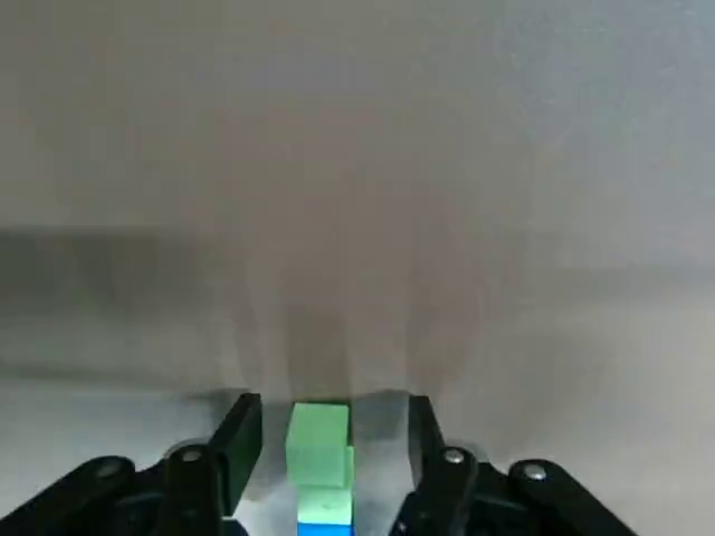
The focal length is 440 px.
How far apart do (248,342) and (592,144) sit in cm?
12.1

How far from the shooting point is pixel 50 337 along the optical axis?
0.147 m

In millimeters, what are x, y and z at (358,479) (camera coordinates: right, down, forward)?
(-1, 81, 169)

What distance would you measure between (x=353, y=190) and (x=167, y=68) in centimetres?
5.9

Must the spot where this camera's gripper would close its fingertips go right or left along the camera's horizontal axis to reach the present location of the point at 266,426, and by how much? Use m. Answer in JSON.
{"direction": "left", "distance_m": 0.026}

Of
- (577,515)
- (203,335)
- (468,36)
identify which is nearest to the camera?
(577,515)

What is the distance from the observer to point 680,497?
17.1cm

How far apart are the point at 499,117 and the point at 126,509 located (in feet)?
0.438

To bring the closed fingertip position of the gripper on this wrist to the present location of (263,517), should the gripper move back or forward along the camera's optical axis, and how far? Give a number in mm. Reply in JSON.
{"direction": "forward", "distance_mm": 22}

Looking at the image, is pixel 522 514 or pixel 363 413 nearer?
pixel 522 514

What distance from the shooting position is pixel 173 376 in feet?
0.500

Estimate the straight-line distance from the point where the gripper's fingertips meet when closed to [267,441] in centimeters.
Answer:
3.0

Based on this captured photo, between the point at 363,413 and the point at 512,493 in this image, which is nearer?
the point at 512,493

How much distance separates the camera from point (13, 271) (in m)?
0.138

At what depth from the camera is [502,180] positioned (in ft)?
0.409

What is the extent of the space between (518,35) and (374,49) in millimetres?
37

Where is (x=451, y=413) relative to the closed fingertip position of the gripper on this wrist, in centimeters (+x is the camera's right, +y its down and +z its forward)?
(4.2, 0.0, 0.1)

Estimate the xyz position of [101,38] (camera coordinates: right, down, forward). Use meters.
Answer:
(-0.067, -0.062, 0.112)

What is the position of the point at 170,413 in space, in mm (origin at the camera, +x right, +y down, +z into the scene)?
(-70, 51, 159)

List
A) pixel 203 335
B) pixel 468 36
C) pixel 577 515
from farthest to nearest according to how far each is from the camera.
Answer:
1. pixel 203 335
2. pixel 468 36
3. pixel 577 515

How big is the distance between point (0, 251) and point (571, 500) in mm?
172

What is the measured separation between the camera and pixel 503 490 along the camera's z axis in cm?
10.0

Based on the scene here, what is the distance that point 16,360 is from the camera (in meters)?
0.151

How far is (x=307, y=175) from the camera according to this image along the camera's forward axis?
12.5 centimetres

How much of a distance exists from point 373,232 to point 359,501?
0.113 metres

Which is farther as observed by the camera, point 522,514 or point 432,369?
point 432,369

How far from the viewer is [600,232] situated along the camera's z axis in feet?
0.427
